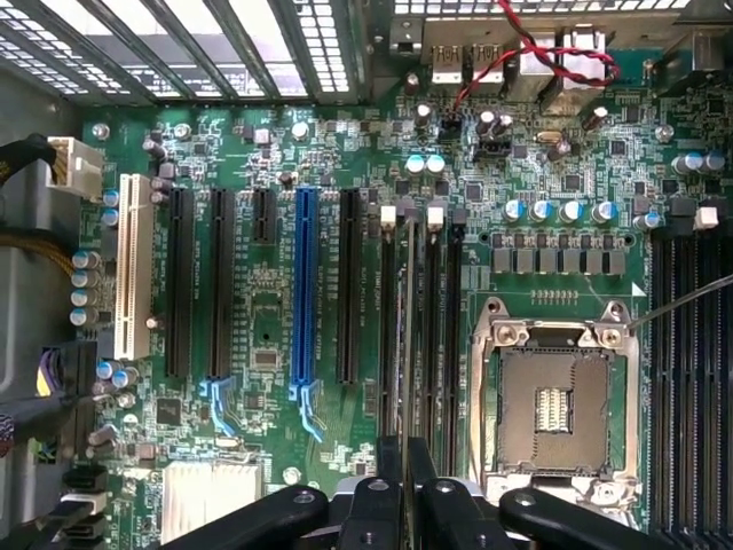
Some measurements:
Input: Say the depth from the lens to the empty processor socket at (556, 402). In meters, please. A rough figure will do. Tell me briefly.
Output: About 0.21 m from the camera.
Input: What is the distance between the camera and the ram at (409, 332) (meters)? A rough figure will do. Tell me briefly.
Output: It's roughly 0.21 m from the lens.
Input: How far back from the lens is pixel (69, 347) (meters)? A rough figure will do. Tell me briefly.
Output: Looks like 0.20 m.
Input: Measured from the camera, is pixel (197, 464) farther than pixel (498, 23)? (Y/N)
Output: Y.
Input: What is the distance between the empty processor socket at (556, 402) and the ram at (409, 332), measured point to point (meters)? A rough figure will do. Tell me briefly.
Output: They're about 0.08 m apart.
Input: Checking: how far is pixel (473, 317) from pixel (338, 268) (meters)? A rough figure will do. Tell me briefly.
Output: That's roughly 0.07 m.
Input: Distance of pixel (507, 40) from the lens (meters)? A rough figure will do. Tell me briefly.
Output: 0.19 m.
